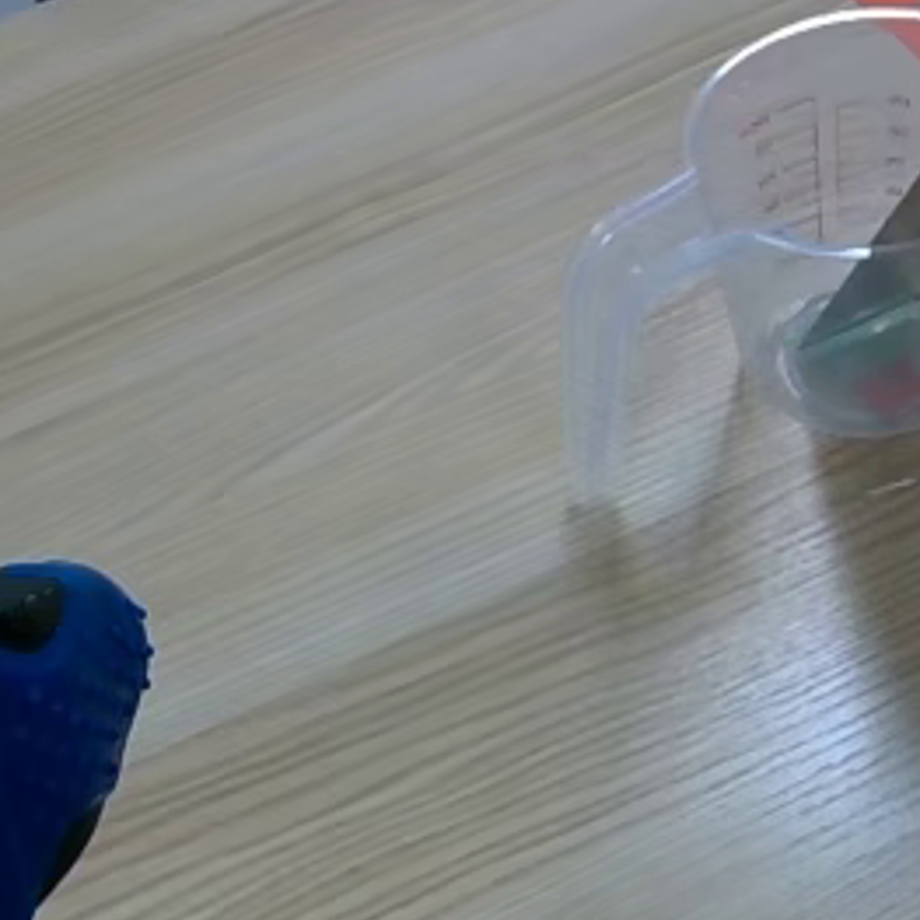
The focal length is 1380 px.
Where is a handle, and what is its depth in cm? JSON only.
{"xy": [648, 246], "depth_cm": 34.4}
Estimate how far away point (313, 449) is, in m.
0.425
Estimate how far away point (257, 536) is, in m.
0.409
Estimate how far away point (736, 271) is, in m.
0.345
